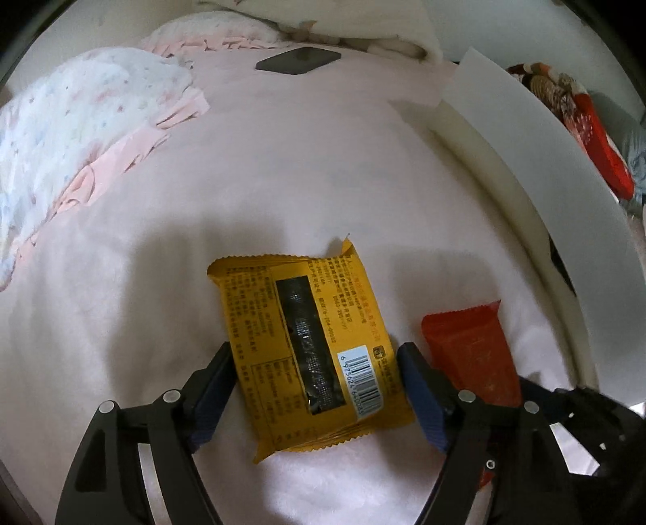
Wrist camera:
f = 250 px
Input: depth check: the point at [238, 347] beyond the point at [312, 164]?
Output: nope
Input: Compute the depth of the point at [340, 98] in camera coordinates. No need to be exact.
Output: around 221 millimeters
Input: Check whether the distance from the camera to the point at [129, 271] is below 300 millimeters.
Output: yep
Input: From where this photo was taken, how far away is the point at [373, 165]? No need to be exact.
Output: around 171 millimeters
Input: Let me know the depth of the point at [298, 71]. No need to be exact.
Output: around 255 millimeters
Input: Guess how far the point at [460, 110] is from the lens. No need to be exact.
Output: around 152 millimeters
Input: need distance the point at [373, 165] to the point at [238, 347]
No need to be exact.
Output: around 157 millimeters
